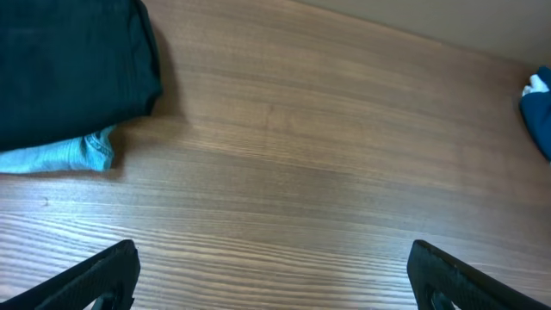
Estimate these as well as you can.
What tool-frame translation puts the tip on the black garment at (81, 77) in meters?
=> left by 0.226 metres, then up by 0.012 metres, then forward by 0.256 metres
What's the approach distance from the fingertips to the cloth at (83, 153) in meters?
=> 0.219 metres
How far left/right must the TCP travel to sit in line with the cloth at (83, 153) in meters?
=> left by 0.225 metres
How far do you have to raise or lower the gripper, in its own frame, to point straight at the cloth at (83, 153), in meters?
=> down by 0.068 metres
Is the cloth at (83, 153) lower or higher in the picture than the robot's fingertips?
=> higher
